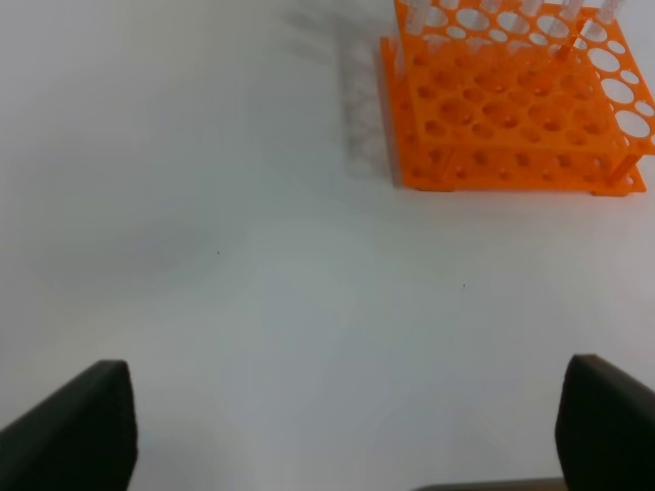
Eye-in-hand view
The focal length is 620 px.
Can you tell if the surface at (546, 366) is closer to the camera than the surface at (23, 36)? Yes or no?

Yes.

What depth would a depth sensor at the camera report for the rack at (511, 114) (cm)? Round it.

About 48 centimeters.

At what distance from the camera does the surface at (462, 324) appear (cm)? Round it.

About 43 centimeters.

From this vantage point, how far off is the surface at (83, 164) (cm)? Round it.

About 45 centimeters.

